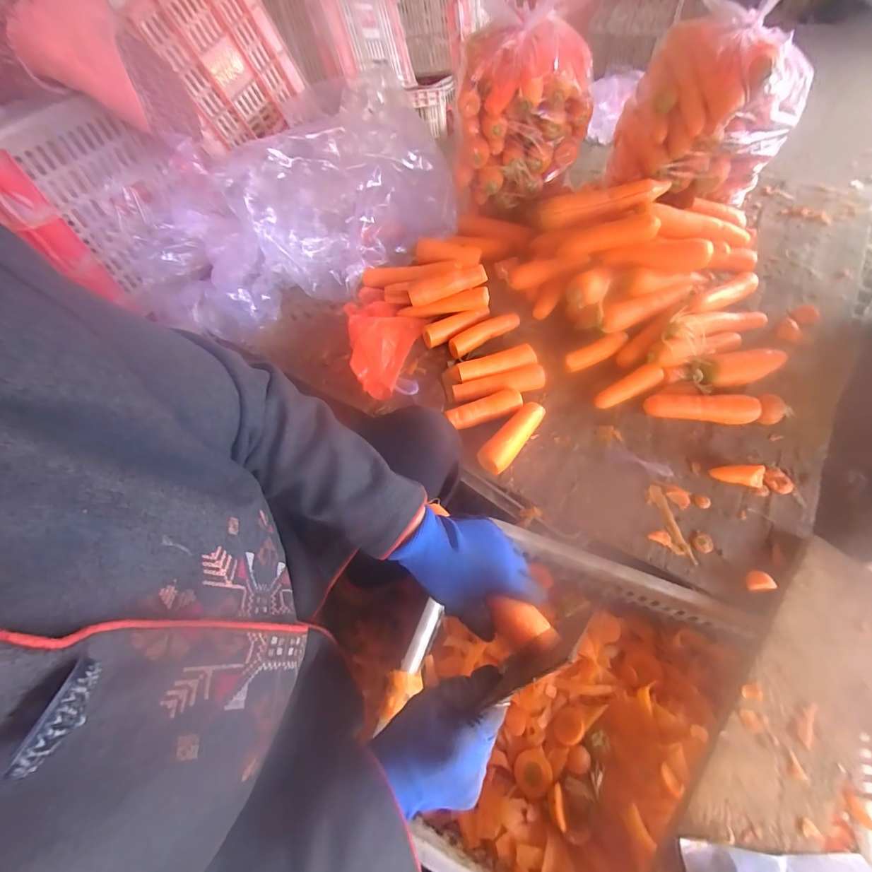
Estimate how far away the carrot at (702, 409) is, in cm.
60.8
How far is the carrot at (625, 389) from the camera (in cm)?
63.6
